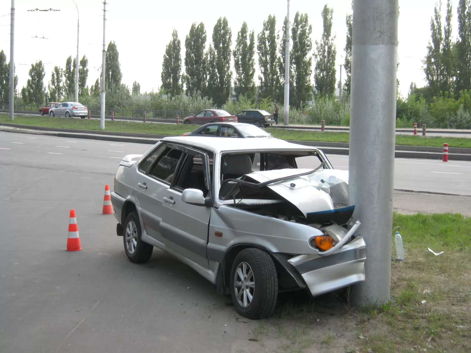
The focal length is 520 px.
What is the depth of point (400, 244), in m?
6.195
